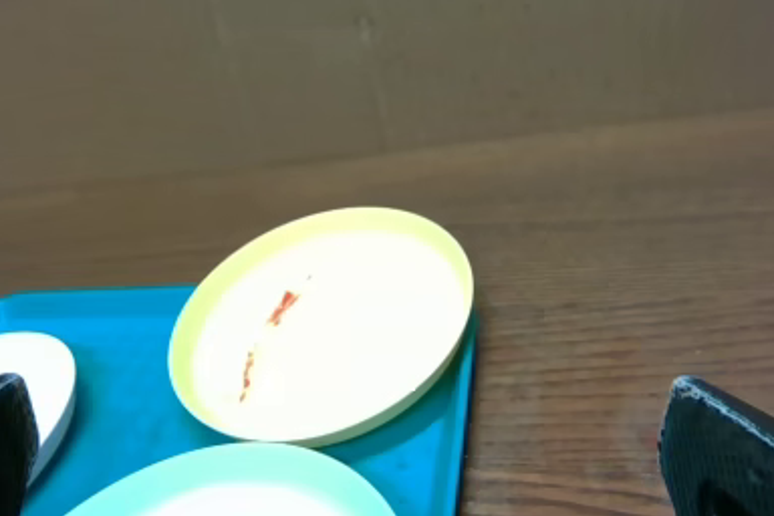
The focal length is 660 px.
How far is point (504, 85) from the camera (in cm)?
59.8
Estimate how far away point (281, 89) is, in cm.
65.9
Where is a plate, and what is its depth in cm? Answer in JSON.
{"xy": [321, 323], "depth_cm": 40.2}
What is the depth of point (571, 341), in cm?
35.7
